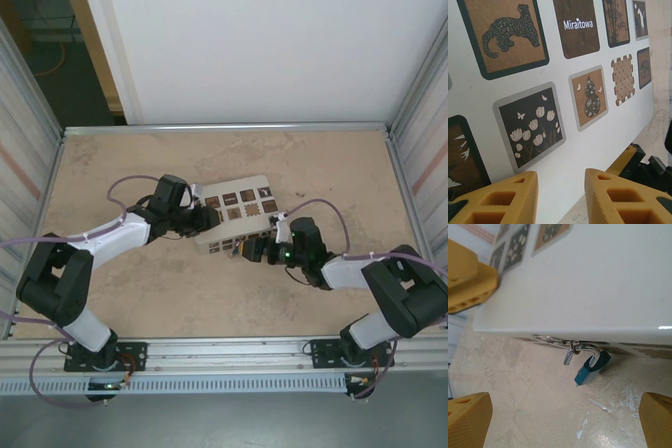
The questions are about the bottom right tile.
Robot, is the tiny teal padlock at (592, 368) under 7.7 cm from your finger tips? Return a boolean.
True

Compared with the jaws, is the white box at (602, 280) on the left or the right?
Right.

